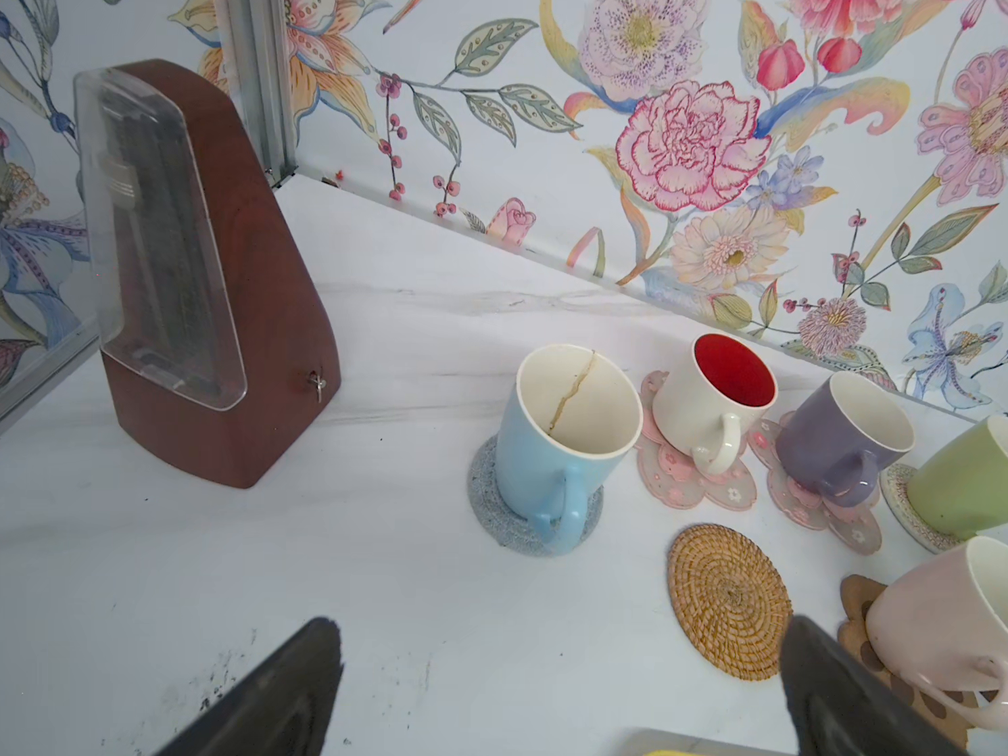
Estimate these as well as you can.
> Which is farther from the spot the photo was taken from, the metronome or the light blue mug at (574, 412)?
light blue mug
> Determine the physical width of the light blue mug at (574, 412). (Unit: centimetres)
7
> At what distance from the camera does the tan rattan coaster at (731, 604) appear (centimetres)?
34
